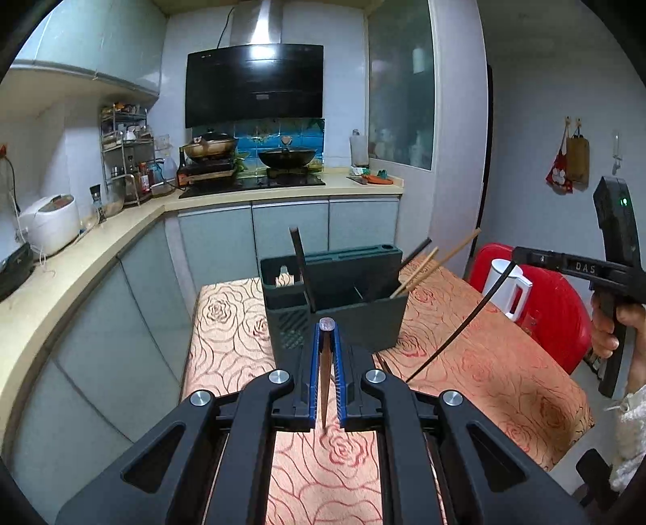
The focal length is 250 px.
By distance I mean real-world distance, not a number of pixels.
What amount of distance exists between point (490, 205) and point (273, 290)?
245.6 cm

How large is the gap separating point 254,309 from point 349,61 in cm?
169.9

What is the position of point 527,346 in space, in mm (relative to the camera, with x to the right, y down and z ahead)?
(427, 162, 367)

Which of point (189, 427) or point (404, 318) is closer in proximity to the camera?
point (189, 427)

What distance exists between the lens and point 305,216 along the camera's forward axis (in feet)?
3.819

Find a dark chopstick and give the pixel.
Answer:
[300,266]

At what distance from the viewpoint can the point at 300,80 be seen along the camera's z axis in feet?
3.880

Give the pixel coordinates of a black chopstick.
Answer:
(459,329)

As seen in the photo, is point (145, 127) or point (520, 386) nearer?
point (520, 386)

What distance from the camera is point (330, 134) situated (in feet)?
4.913

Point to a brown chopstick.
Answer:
(325, 375)

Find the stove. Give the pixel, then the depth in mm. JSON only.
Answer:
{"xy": [250, 181], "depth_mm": 1238}

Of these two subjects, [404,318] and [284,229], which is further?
[284,229]

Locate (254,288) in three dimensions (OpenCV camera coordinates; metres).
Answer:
(-0.158, 0.048, 0.569)

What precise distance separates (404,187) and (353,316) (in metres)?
1.035

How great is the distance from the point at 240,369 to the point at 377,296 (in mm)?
250

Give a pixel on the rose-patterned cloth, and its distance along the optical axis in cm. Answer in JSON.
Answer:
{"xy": [464, 363], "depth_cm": 36.1}

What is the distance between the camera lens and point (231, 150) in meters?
1.163

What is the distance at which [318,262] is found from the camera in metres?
0.335

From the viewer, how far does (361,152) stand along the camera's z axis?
4.920 feet

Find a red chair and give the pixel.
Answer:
(557, 307)

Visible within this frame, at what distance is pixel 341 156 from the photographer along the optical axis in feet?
5.212

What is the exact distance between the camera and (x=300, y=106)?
4.166ft
